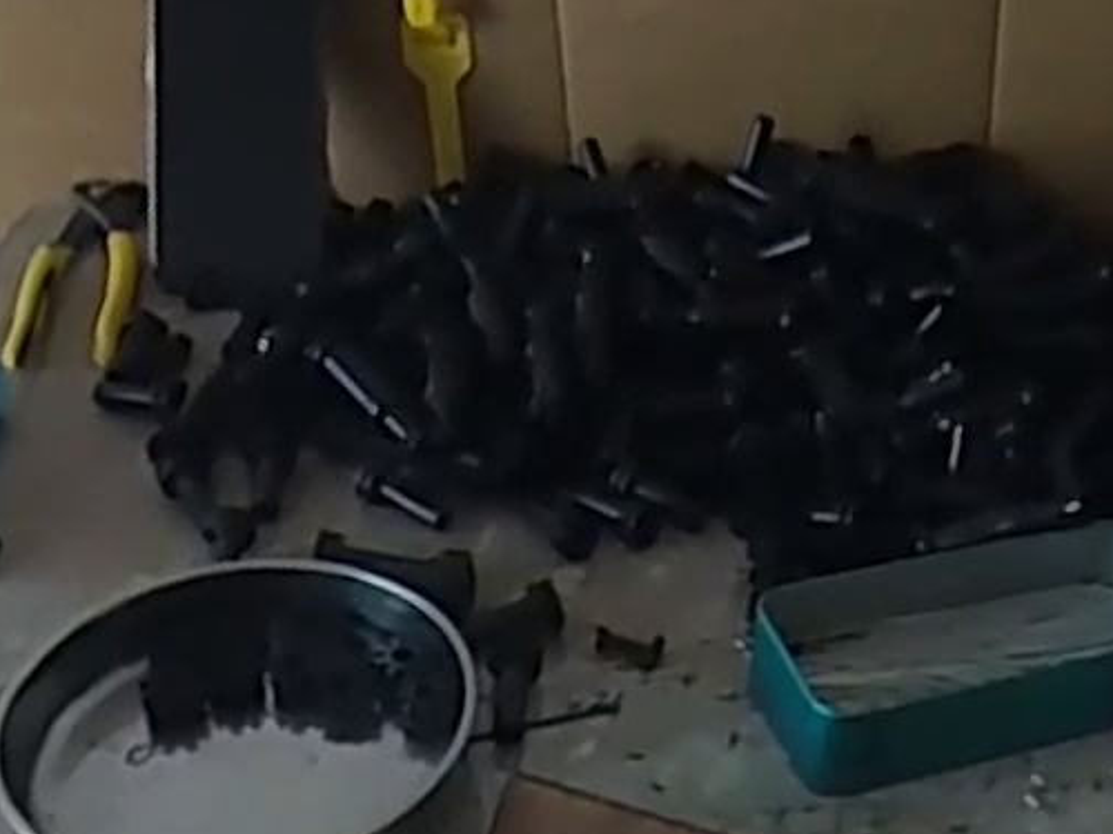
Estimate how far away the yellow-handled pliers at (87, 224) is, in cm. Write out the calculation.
Opposite edges: (74, 186), (23, 364)
Real size parallel to the image plane ≈ 8.4 cm
Size in the image = √((74 - 23)² + (364 - 186)²) = 185 px
Focal length ≈ 1640 px
Distance from the camera = focal length × real size / size in the image = 1640 × 8.4 / 185 = 74.5 cm
